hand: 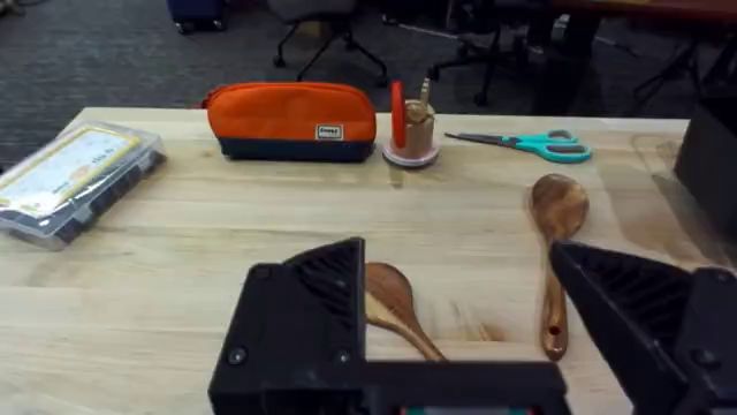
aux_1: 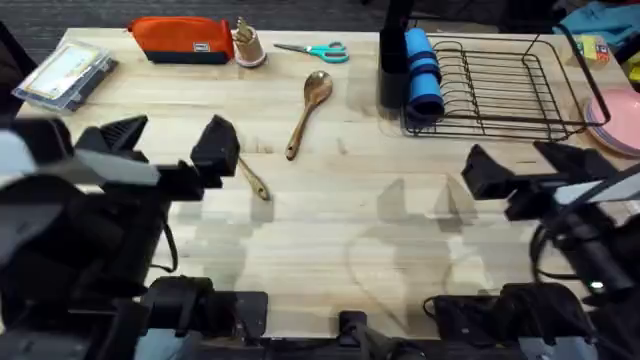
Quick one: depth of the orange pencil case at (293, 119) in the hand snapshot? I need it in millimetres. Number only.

575

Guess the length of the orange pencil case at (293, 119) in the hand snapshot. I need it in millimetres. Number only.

234

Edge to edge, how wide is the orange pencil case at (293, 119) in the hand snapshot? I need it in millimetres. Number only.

107

